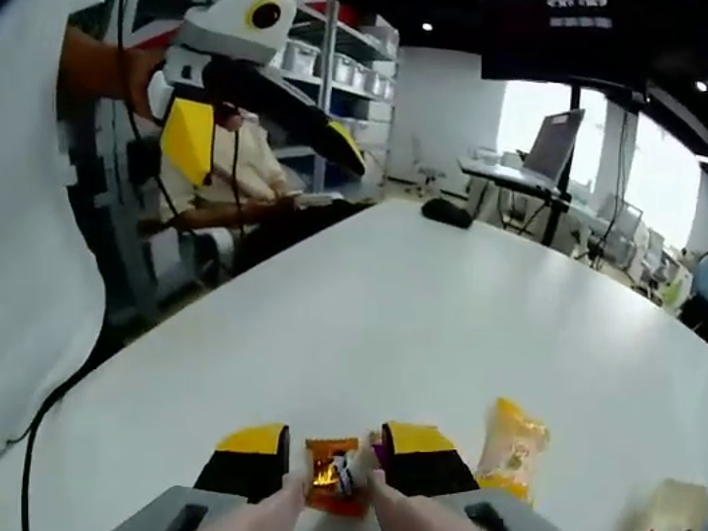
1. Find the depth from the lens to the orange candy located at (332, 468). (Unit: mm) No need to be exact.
Roughly 110 mm from the viewpoint.
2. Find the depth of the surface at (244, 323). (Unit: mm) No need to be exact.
Roughly 208 mm from the viewpoint.
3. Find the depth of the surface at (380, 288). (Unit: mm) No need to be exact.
Roughly 276 mm from the viewpoint.
